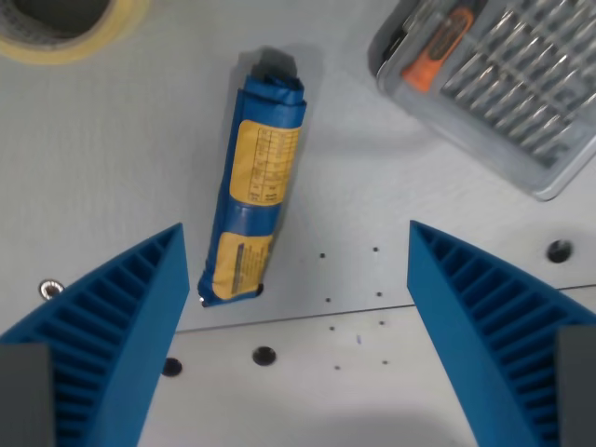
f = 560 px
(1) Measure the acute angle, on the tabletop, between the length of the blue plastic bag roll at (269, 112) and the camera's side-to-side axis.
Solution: 76 deg
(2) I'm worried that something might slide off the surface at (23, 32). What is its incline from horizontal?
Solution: 90 deg
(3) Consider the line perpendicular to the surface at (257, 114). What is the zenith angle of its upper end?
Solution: 21 deg
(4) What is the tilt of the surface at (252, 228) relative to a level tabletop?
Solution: 12 deg
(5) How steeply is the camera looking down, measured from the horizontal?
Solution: 63 deg
